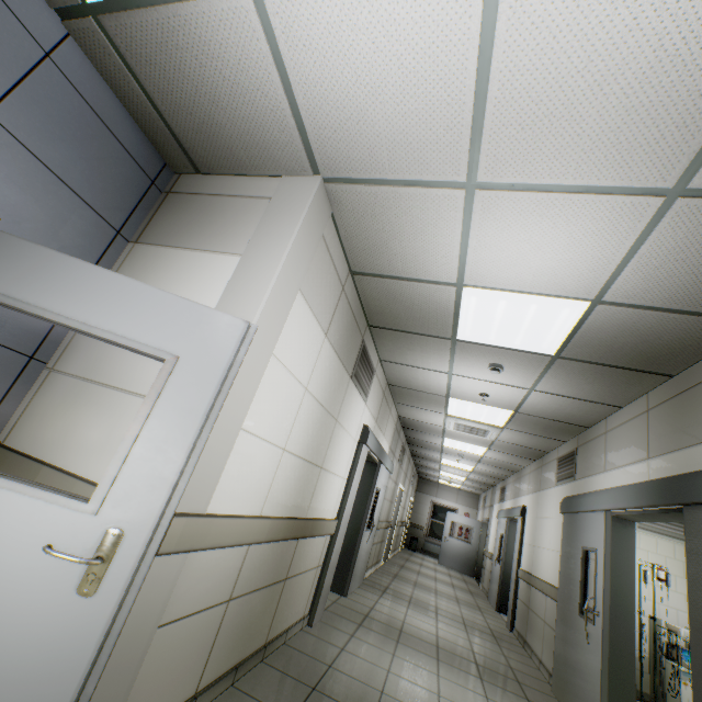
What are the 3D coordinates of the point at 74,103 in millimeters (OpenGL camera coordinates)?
(-1623, 1449, -2057)

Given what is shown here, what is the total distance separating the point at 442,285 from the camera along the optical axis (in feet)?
9.98

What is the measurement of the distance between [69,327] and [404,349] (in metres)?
3.48

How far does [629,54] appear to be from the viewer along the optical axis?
1369 millimetres

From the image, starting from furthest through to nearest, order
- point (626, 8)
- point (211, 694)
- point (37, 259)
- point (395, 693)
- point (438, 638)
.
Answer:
point (438, 638) → point (395, 693) → point (211, 694) → point (37, 259) → point (626, 8)

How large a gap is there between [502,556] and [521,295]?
339 inches

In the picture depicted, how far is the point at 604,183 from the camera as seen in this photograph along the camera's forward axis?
1.85 m

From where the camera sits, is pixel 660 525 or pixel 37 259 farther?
pixel 660 525

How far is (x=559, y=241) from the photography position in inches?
89.1

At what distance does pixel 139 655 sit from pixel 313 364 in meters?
1.92

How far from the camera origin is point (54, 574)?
4.11ft

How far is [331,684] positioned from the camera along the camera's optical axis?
2941 mm

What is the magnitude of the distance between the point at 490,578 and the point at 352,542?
249 inches

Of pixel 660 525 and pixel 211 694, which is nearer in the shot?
pixel 211 694

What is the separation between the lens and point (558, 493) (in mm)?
5801

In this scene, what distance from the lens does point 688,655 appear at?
16.4 ft

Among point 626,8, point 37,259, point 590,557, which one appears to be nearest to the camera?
point 626,8

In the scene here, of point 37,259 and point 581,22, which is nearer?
point 581,22

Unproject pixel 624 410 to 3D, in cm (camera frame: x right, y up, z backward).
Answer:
(319, -70, -409)

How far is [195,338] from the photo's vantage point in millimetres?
1619

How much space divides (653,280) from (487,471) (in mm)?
9404

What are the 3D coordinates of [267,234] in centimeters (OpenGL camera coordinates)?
(-53, 74, -223)

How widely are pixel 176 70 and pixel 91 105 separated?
62 centimetres
